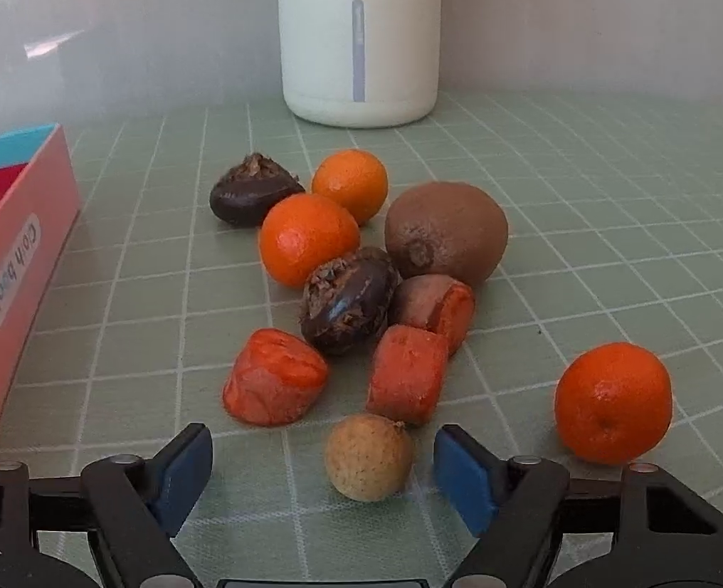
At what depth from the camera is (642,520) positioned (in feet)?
0.241

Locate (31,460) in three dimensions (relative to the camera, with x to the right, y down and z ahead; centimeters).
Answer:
(-11.3, 5.7, 15.1)

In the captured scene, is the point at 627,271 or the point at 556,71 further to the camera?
the point at 556,71

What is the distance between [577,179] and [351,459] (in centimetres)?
27.2

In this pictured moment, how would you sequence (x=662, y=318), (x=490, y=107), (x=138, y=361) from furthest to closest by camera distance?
1. (x=490, y=107)
2. (x=662, y=318)
3. (x=138, y=361)

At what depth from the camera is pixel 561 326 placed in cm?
21.3

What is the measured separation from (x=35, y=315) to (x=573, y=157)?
0.358 metres

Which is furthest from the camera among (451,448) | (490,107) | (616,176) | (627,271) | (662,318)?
(490,107)

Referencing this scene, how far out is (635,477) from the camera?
87mm

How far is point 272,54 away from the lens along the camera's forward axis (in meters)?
0.455

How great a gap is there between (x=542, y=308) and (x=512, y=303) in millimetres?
14

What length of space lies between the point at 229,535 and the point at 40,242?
178 millimetres

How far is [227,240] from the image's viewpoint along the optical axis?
0.866 ft

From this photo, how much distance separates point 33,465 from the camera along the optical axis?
14.9 centimetres

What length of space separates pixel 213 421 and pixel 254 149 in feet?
0.790

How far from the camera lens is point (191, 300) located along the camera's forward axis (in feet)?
0.736

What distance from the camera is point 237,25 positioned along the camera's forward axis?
434mm

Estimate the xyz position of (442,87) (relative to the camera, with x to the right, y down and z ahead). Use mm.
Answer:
(81, -201, 489)

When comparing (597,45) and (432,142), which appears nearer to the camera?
(432,142)

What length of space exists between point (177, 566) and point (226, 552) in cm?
7.8

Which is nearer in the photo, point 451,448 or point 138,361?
point 451,448

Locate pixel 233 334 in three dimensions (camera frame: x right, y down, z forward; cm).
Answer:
(-5.1, 1.6, 20.7)

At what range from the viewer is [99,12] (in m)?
0.394
